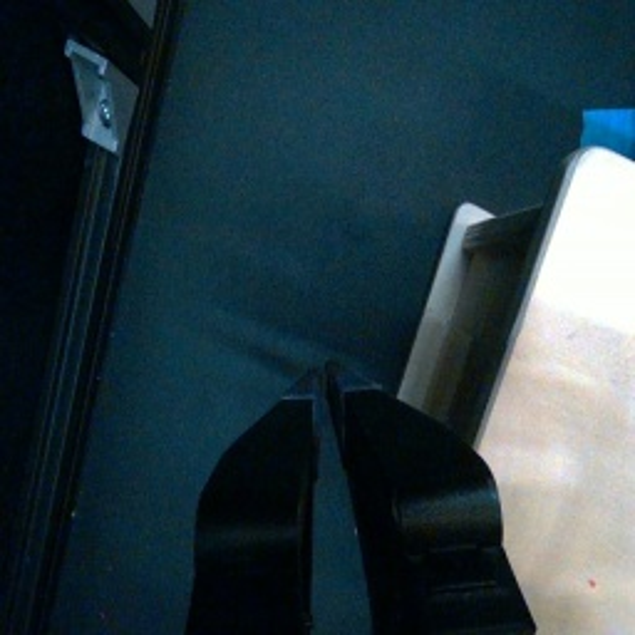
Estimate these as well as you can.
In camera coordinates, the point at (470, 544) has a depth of 2.8 inches.
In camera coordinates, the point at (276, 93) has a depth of 9.5 inches.
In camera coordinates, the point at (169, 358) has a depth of 10.2 inches.
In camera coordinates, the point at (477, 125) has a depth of 9.4 inches.
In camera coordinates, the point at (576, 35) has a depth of 9.0 inches.
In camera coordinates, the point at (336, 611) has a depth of 11.1 inches.
